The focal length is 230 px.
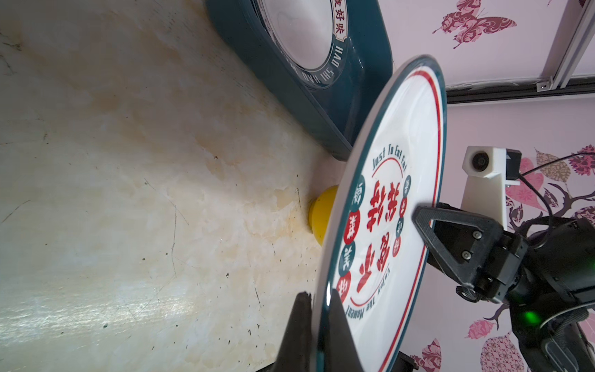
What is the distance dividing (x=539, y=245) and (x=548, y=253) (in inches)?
0.40

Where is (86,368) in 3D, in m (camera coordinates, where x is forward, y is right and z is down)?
(0.187, -0.153, 0.124)

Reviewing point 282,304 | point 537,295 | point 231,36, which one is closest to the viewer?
point 231,36

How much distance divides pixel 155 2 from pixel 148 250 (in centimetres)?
19.1

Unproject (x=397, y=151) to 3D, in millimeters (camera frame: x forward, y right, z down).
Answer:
(147, 66, -21)

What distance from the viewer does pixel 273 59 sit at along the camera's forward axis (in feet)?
0.685

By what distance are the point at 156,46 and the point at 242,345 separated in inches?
12.55

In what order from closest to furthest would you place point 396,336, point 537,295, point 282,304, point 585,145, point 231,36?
point 396,336
point 231,36
point 537,295
point 282,304
point 585,145

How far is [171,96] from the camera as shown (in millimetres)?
207

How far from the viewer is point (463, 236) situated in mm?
220

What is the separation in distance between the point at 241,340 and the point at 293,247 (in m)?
0.128

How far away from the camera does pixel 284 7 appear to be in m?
0.269

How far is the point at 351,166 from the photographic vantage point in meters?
0.086

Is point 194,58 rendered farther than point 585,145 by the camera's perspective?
No

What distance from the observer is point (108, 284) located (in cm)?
19.0

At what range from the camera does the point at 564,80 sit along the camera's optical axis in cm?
59.7

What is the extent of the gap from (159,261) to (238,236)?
0.084 m

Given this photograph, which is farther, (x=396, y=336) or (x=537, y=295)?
(x=537, y=295)

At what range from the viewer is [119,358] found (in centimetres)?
20.2

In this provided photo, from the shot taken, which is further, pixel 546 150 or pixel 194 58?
pixel 546 150

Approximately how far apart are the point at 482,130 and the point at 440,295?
1.721 ft

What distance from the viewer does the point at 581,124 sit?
594 mm

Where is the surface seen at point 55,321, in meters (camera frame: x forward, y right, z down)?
(0.170, -0.160, 0.084)
